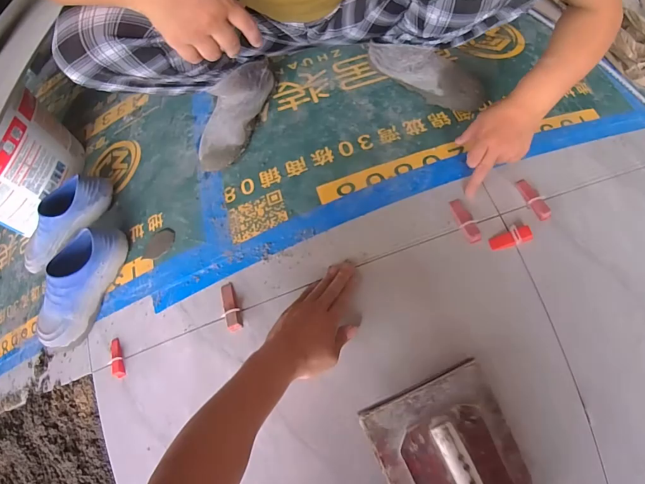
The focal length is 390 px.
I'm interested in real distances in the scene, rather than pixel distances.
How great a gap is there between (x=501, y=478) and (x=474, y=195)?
0.403 meters

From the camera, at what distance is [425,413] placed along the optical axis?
0.396 metres

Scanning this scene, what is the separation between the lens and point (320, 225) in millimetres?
603

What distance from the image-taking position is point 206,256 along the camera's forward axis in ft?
2.061

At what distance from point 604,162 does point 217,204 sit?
2.213 feet

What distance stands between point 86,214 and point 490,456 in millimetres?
804

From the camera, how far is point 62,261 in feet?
2.053

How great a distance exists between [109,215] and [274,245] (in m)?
0.392

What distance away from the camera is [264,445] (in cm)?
48.7

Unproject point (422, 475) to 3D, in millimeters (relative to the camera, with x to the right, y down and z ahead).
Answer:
(108, 256, 365)

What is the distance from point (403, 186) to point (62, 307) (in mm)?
623

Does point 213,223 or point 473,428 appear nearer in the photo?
point 473,428

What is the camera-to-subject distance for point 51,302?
0.575 meters

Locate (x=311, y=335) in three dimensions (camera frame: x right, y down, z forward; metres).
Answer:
(-0.014, 0.116, 0.479)

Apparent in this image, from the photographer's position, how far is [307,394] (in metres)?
0.501

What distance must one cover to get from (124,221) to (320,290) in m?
0.445

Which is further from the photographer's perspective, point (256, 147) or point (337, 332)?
point (256, 147)

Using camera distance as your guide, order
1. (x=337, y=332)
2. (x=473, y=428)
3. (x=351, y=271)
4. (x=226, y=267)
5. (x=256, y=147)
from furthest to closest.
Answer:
1. (x=256, y=147)
2. (x=226, y=267)
3. (x=351, y=271)
4. (x=337, y=332)
5. (x=473, y=428)

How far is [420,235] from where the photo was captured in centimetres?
55.8

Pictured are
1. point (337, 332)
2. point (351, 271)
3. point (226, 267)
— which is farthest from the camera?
point (226, 267)

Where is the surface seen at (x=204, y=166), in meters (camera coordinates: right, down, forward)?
(-0.215, -0.141, 0.681)

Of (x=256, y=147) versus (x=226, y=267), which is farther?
(x=256, y=147)

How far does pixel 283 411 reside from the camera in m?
0.499
